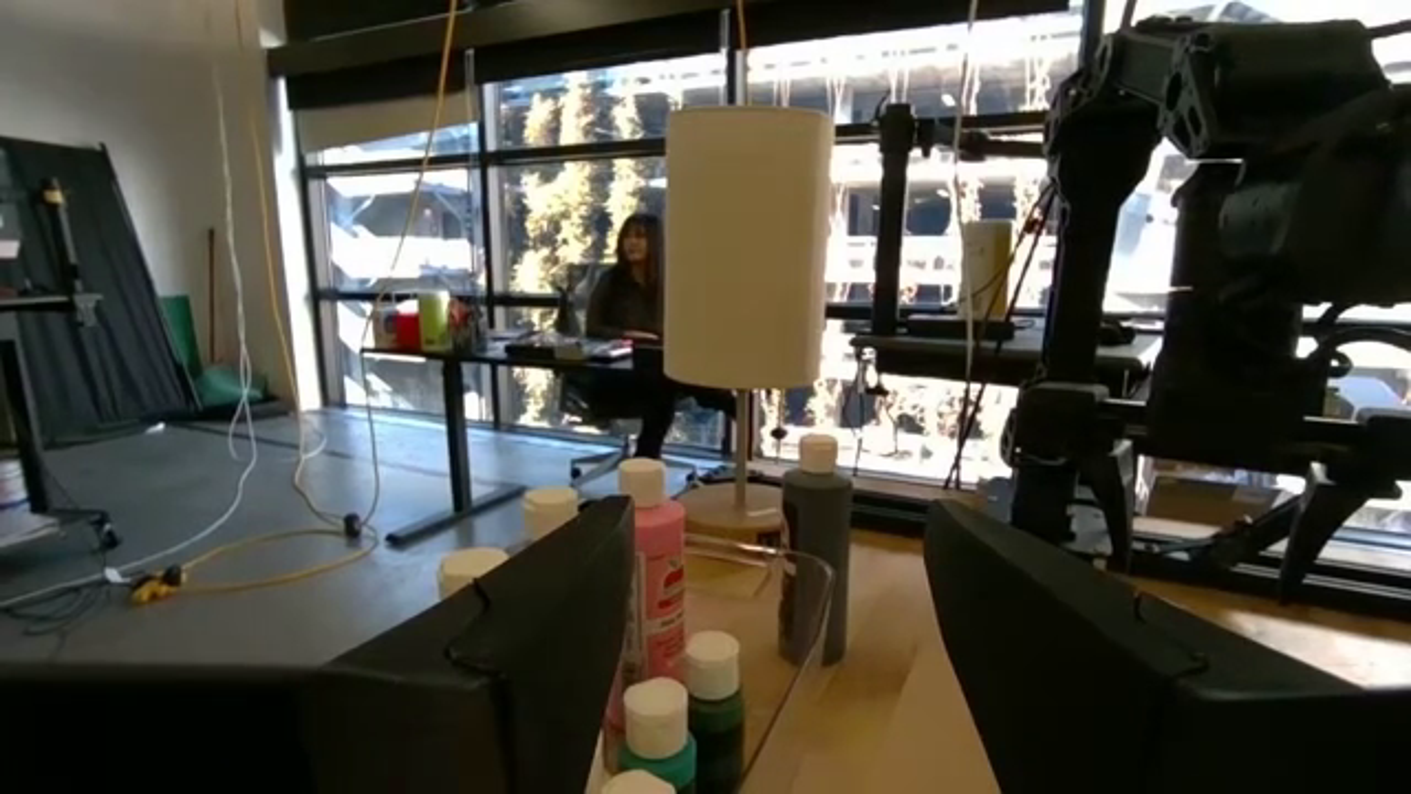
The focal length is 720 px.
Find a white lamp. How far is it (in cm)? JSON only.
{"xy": [746, 153], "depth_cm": 60.7}
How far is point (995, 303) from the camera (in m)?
1.389
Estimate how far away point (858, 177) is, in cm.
316.2
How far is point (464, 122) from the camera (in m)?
3.908
